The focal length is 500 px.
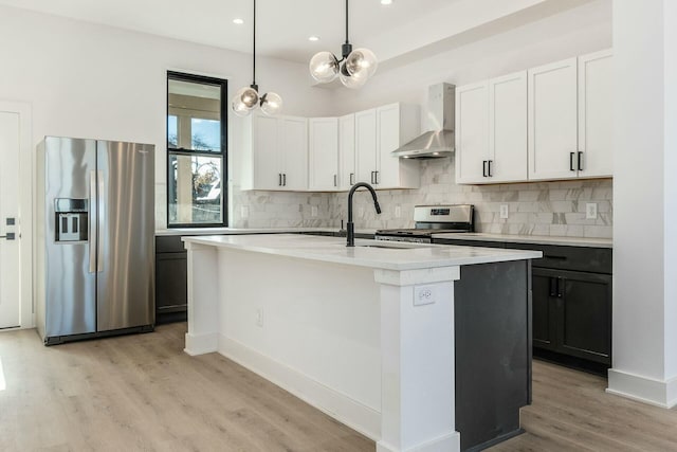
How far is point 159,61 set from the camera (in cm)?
541

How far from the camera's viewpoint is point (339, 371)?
270 centimetres

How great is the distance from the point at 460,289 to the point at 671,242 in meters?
1.52

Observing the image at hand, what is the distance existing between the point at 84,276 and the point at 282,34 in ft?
10.2

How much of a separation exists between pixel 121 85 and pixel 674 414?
5.34m

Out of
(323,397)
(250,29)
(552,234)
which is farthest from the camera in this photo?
(250,29)

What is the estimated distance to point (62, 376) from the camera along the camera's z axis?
3.38m

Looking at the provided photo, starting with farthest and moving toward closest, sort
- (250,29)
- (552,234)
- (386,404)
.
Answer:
(250,29), (552,234), (386,404)

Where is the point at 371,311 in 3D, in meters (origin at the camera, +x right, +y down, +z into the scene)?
(0.16, 0.42, 2.48)

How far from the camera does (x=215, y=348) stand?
396 centimetres

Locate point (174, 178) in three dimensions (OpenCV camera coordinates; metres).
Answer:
(-1.82, -0.53, 5.58)

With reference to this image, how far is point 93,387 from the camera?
314 centimetres

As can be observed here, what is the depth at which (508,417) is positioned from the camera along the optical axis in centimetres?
244

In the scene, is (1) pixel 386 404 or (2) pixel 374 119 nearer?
(1) pixel 386 404

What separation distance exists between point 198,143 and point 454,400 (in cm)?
447

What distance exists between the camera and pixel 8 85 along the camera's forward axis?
4.65 metres

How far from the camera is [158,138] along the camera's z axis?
5414 mm

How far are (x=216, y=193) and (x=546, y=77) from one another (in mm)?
3736

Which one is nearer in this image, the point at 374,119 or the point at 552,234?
the point at 552,234

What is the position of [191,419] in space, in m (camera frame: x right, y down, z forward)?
(-0.77, 1.02, 2.64)

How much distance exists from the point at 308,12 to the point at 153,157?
1.99 metres

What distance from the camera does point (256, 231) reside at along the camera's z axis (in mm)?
5570

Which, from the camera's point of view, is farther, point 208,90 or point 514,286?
point 208,90
